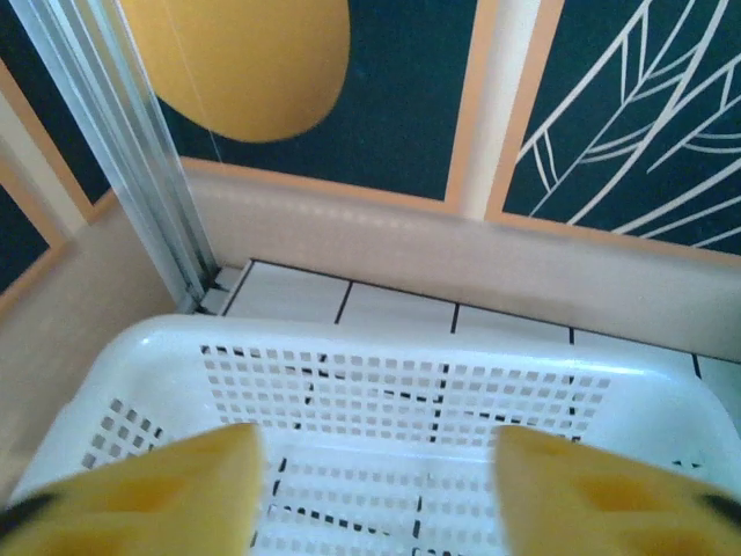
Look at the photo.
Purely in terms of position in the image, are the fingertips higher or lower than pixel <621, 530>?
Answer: In the image, the fingertips appear higher than pixel <621, 530>.
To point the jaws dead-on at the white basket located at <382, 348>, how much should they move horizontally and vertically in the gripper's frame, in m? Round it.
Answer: It's 0.01m right and 0.08m down in the gripper's frame.
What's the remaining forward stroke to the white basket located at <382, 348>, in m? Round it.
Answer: Roughly 0.15m ahead of the tips.
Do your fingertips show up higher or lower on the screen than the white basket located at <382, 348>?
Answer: The fingertips are lower in the frame.
